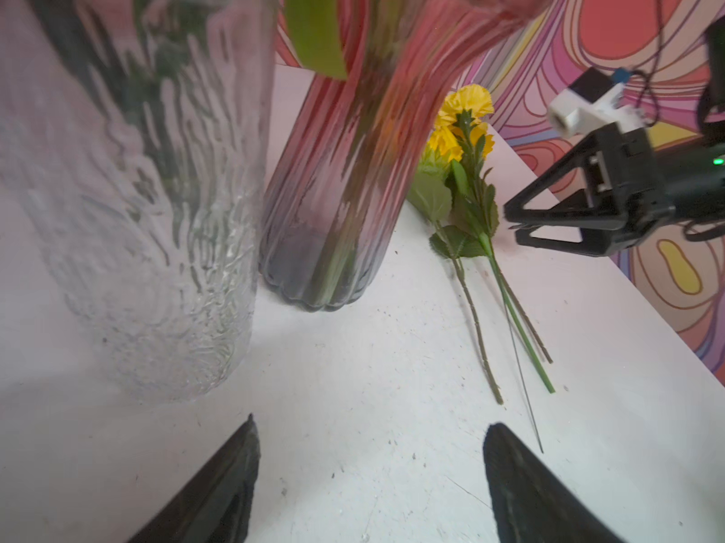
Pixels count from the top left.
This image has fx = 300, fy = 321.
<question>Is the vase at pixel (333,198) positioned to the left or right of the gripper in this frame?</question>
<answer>left</answer>
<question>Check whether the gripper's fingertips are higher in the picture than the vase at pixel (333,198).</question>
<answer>no</answer>
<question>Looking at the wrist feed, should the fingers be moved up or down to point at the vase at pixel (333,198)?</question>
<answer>up</answer>
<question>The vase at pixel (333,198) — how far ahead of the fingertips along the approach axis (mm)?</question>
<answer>106 millimetres</answer>
